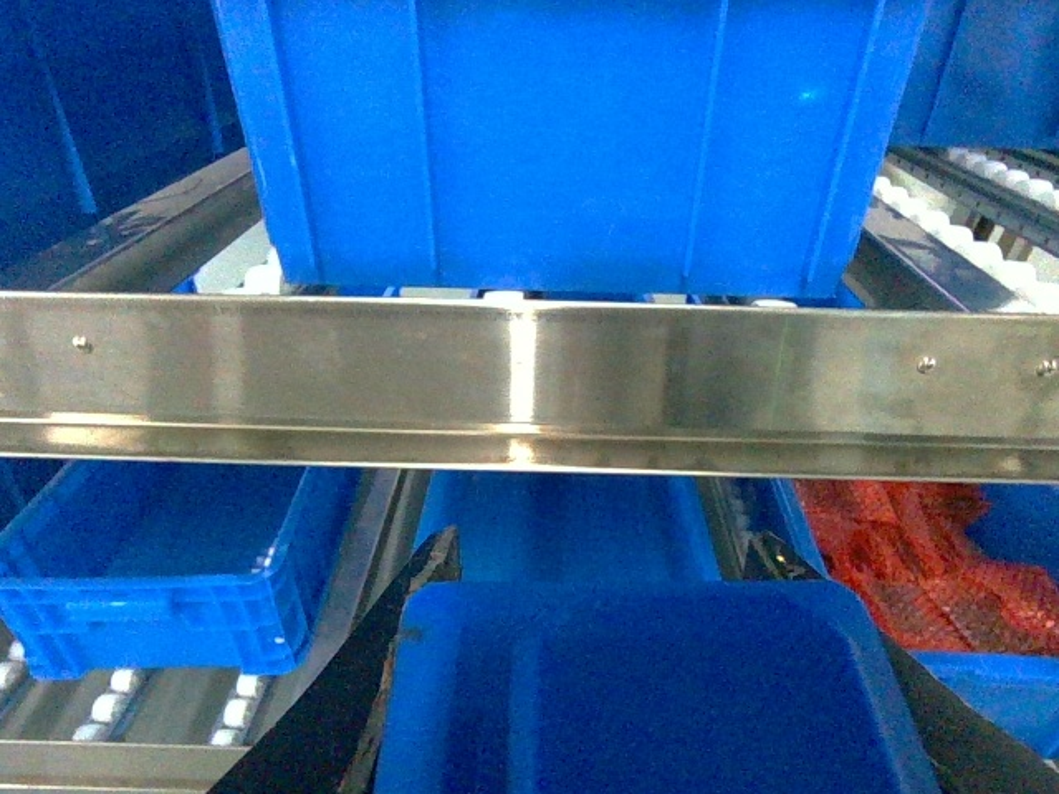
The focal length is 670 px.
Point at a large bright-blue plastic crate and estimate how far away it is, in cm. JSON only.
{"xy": [520, 144], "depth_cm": 32.1}
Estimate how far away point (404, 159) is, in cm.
32.7
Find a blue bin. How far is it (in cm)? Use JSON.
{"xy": [718, 687], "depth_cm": 6.2}
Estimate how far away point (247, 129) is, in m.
0.32
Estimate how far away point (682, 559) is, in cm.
81.2
